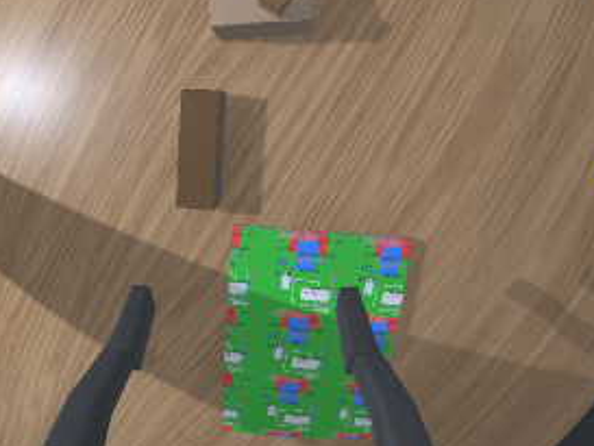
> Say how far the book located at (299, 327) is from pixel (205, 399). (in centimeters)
About 13.9 centimeters apart.
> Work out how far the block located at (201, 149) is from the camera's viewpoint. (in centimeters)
29.1 centimeters, roughly.
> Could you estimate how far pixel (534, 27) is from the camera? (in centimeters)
Maybe 29.9 centimeters.
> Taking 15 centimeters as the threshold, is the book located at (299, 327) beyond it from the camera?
yes
